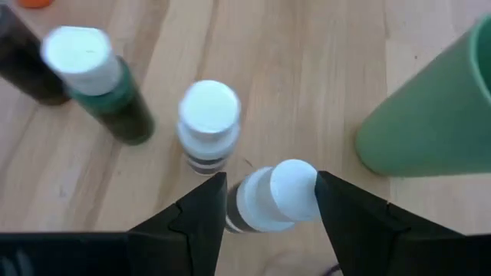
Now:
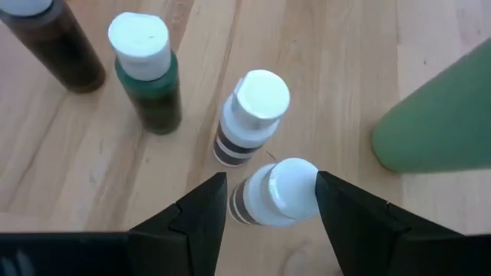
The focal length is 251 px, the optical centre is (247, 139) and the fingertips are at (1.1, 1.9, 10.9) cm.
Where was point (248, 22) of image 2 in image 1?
[225, 26]
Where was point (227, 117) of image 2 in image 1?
[181, 131]
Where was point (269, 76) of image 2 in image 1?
[216, 88]
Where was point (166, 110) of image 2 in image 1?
[128, 122]
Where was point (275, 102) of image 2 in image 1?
[222, 115]
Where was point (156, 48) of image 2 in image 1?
[95, 63]
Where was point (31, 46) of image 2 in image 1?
out of view
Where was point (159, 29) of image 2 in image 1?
[98, 43]
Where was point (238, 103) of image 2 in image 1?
[182, 118]
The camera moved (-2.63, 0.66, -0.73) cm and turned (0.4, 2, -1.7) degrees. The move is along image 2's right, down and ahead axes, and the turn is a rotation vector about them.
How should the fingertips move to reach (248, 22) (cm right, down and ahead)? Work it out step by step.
Match in image 1: (225, 26)
Lens distortion: small
With the camera's turn undone = (225, 26) rotated by (-0.4, -2, 1.7) degrees = (220, 27)
Shift in x = 220 - 248 = -28 px
Pixels from centre = 220 - 247 = -27 px
Depth = (focal length · move right - pixels from centre · move ahead) / shift = (251 · (-2.63) - (-27) · (-0.73)) / (-28) = (-660.13 - 19.71) / (-28) = -679.84 / (-28) = 24.3 cm
Right of the camera ≈ 0.1 cm
Down from the camera ≈ -11.5 cm
Offset = (right, down, depth) - fingertips = (0.1, -11.5, 24.3) - (1.1, 1.9, 10.9) = (-1.0, -13.4, 13.4) cm
Between the fingers? no
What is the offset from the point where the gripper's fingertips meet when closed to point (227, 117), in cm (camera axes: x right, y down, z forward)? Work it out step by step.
Match in image 1: (181, 131)
Lens distortion: small
With the camera's turn undone = (181, 131) rotated by (-0.4, -2, 1.7) degrees = (172, 131)
Shift in x = 172 - 227 = -55 px
Pixels from centre = 172 - 247 = -75 px
Depth = (focal length · move right - pixels from centre · move ahead) / shift = (251 · (-2.63) - (-75) · (-0.73)) / (-55) = (-660.13 - 54.75) / (-55) = -714.88 / (-55) = 13.0 cm
Right of the camera = (x - centre x) · depth / focal length = (227 - 247) · 13.0 / 251 = -1.0 cm
Down from the camera = (y - centre y) · depth / focal length = (117 - 139) · 13.0 / 251 = -1.1 cm
Offset = (right, down, depth) - fingertips = (-1.0, -1.1, 13.0) - (1.1, 1.9, 10.9) = (-2.1, -3.0, 2.1) cm
Between the fingers? no
